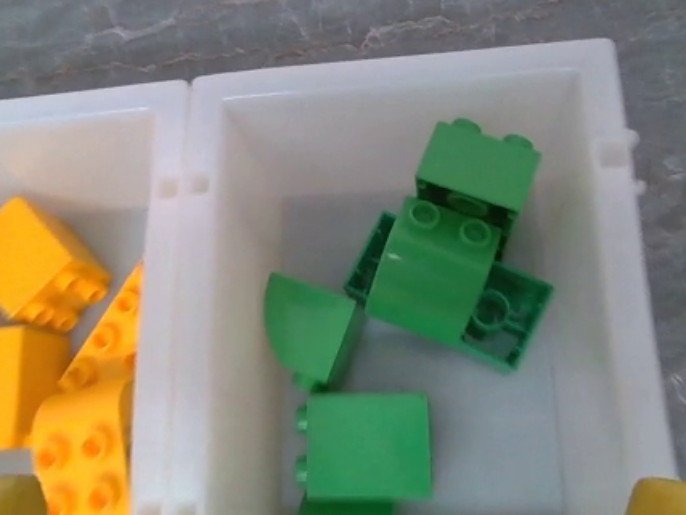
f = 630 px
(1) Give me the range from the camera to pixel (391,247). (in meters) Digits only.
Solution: 0.192
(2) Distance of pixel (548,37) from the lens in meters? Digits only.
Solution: 0.261
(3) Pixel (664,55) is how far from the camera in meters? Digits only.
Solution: 0.251
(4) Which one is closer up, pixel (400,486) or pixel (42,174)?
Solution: pixel (400,486)
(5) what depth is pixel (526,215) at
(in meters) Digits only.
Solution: 0.238
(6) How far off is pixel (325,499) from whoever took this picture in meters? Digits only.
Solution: 0.191
